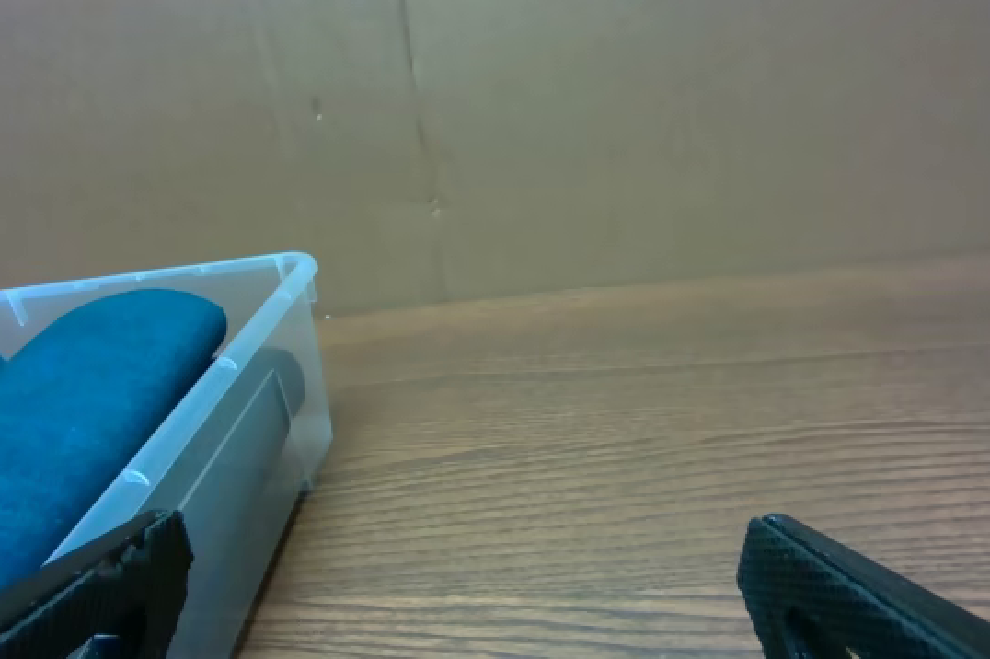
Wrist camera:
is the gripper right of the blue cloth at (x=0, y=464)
Yes.
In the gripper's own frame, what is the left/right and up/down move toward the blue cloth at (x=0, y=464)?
Left by 184 mm and down by 76 mm.
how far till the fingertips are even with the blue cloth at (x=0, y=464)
Approx. 117 mm.
